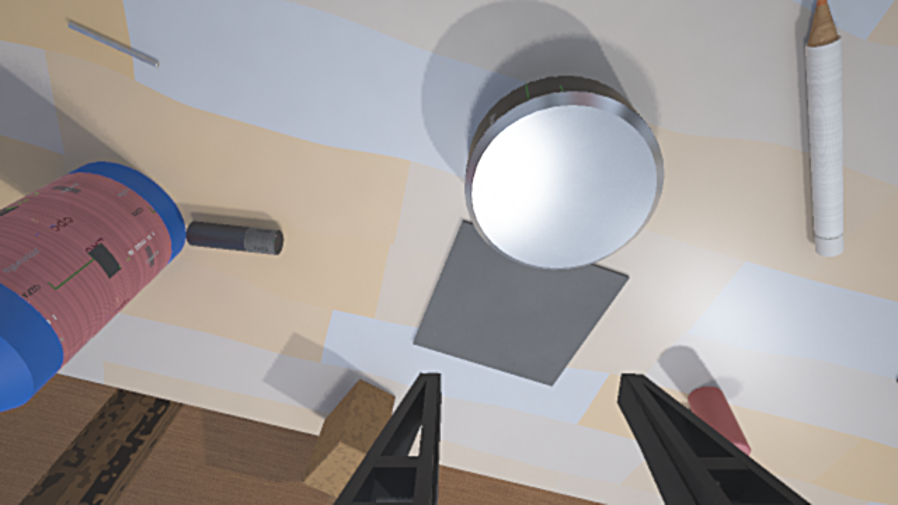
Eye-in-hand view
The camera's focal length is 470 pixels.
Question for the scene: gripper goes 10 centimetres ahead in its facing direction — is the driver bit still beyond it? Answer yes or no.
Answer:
yes
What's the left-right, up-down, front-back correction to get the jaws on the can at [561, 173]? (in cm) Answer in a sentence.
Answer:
From the current fingertip position, the can at [561, 173] is reached by moving 2.8 centimetres to the right, 2.8 centimetres up and 10.8 centimetres forward.
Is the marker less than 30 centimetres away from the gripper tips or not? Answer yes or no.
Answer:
yes
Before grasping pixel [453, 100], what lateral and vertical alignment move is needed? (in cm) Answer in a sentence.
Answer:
The planar move that aligns the end effector with pixel [453, 100] is 1.7 centimetres to the left and 5.5 centimetres up.
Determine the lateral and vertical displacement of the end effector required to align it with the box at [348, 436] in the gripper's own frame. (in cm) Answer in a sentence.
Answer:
Getting the TCP in line with the box at [348, 436] takes 8.3 centimetres to the left and 14.8 centimetres down.
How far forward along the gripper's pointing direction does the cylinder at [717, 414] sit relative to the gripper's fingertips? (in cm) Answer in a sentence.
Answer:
To be level with the cylinder at [717, 414], the gripper must still advance 14.8 centimetres.
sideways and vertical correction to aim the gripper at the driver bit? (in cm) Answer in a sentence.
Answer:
The planar move that aligns the end effector with the driver bit is 17.4 centimetres to the left and 8.0 centimetres up.
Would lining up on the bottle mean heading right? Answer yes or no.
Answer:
no
